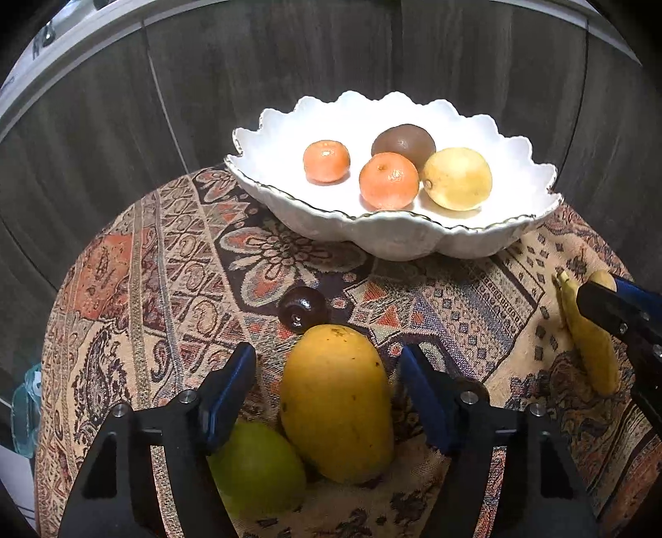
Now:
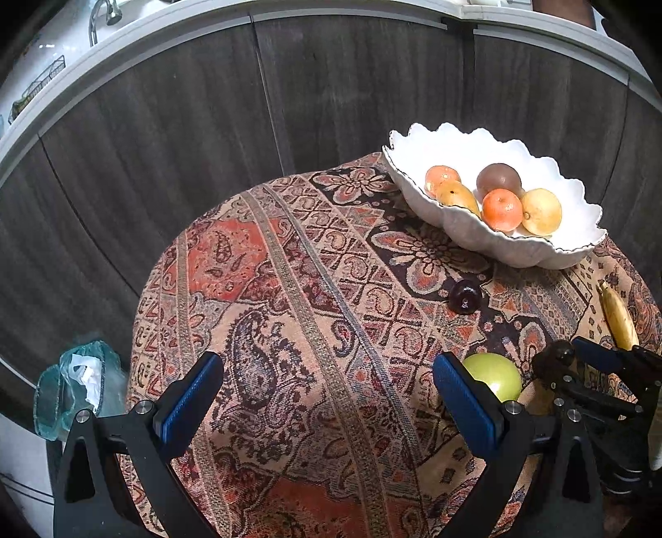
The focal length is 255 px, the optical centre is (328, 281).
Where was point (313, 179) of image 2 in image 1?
[196, 178]
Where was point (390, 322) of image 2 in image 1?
[207, 343]
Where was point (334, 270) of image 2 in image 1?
[173, 281]
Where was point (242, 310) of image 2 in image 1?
[98, 329]
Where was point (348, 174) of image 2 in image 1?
hidden
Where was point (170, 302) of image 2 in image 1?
[62, 321]
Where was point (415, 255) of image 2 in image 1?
[262, 254]
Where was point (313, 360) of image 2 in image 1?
[134, 383]
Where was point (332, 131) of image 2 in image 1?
[233, 122]
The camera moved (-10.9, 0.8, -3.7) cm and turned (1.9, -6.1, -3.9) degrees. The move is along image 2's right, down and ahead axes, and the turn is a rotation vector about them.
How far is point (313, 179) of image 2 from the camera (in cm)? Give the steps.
Match in image 1: (196, 178)
Lens distortion: too large to triangulate
Depth: about 33.6 cm
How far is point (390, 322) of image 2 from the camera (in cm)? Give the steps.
Match in image 1: (207, 343)
Lens distortion: too large to triangulate
Depth: about 18.5 cm
